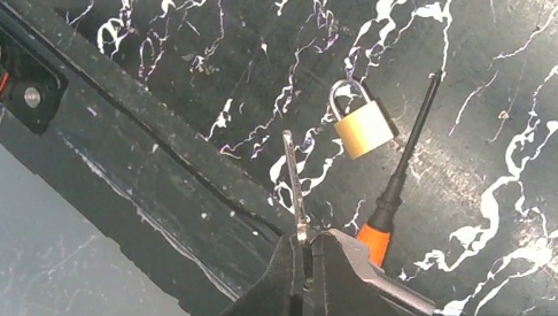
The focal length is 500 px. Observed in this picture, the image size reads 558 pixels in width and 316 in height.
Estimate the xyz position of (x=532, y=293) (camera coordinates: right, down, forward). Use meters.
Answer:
(0.183, 0.098, 0.341)

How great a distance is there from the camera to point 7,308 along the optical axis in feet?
1.969

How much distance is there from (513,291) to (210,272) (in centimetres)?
26.0

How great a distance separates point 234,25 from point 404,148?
167mm

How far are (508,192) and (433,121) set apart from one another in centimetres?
7.3

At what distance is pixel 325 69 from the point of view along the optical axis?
1.250ft

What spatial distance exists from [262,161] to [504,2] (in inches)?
8.54

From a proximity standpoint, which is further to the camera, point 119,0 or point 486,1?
point 119,0

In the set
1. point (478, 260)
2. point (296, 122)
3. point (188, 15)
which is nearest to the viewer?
point (478, 260)

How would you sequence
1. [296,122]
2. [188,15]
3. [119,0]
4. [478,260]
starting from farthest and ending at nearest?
[119,0] > [188,15] > [296,122] > [478,260]

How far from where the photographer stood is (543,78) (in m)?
0.316

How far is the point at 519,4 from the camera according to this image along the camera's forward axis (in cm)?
31.6

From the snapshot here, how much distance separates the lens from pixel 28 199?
550 mm

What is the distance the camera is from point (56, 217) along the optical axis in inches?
21.07

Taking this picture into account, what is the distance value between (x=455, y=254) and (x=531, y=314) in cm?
6.9

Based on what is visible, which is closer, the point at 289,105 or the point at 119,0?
the point at 289,105

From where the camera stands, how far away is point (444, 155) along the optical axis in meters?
0.353

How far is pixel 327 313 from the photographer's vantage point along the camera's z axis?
0.273 ft

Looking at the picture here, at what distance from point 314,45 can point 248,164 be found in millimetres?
114

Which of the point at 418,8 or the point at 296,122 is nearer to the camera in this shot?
the point at 418,8

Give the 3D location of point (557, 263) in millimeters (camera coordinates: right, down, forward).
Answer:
(195, 74, 330)

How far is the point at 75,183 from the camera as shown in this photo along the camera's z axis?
51.4 cm

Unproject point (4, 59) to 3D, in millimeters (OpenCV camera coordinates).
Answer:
(-270, -97, 517)
